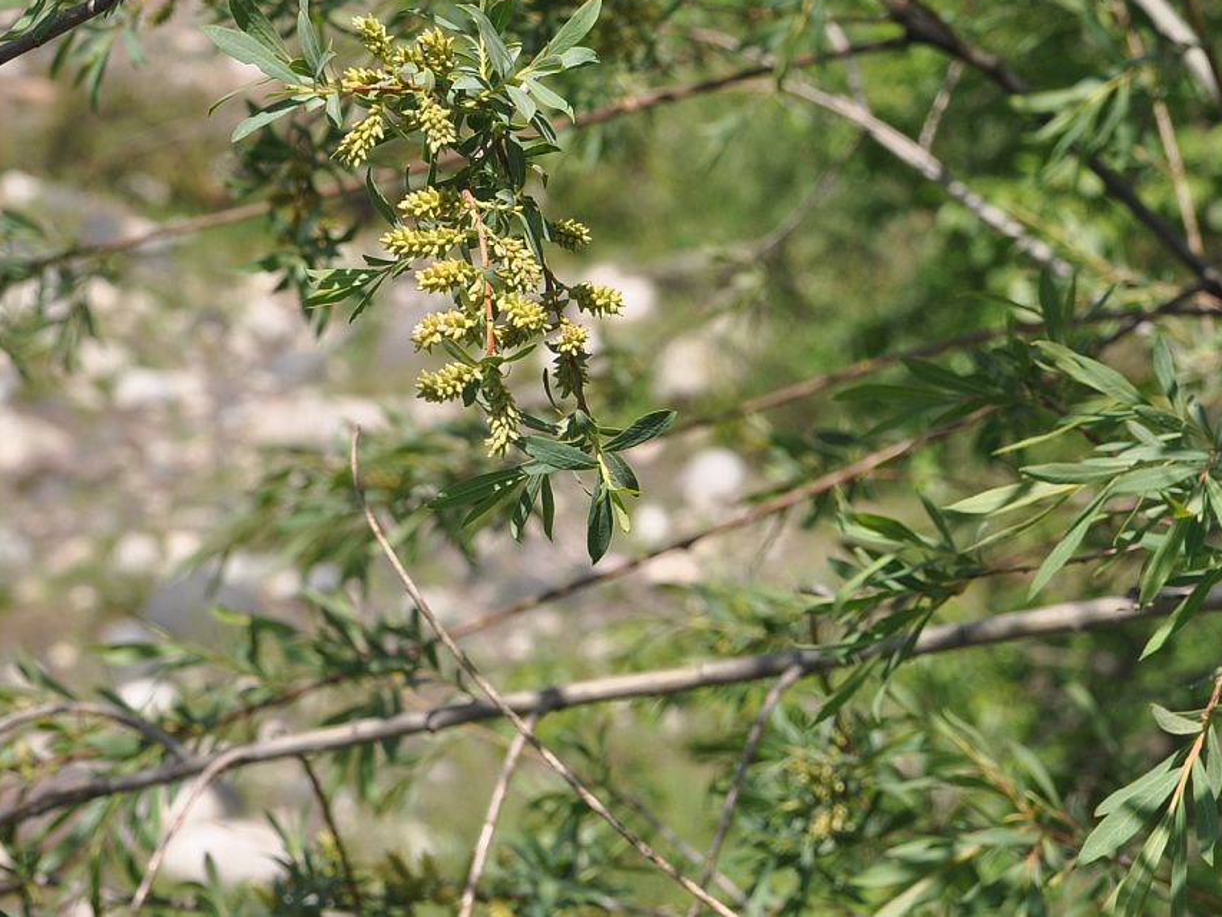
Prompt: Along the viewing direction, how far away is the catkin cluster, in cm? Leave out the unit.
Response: 64.8

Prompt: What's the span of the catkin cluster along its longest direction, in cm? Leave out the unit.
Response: 12.4

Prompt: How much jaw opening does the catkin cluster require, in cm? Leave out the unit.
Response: 5.4

